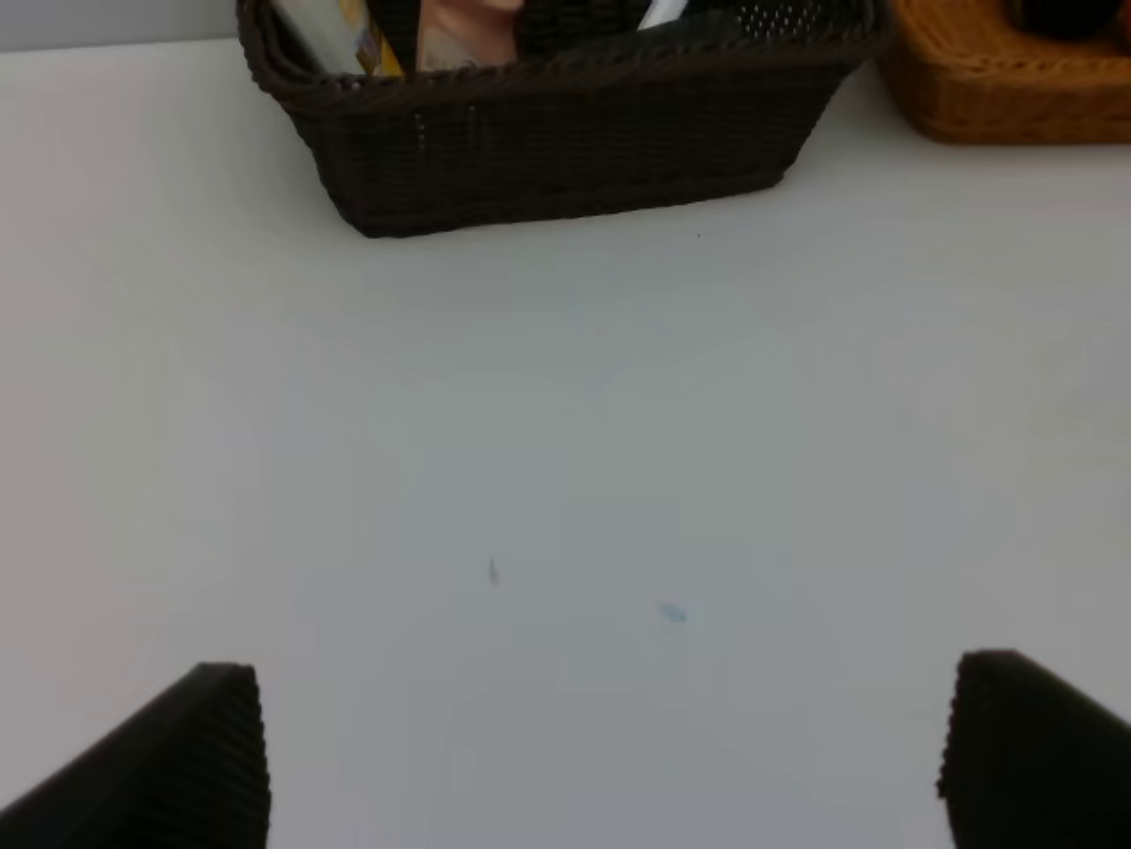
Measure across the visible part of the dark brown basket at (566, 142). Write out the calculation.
Physical size ≈ 20.0 cm
Opposite edges: (290, 119), (819, 119)
Size in pixels = 819 - 290 = 529 px
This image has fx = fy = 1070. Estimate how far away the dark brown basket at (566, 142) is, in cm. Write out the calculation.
Depth = focal length × physical size / size in pixels = 1070 × 20.0 / 529 = 40.5 cm
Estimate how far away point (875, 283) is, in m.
0.43
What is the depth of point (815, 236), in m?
0.45
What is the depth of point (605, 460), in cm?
36.6
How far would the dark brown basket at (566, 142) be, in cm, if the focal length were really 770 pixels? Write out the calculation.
Depth = focal length × physical size / size in pixels = 770 × 20.0 / 529 = 29.1 cm
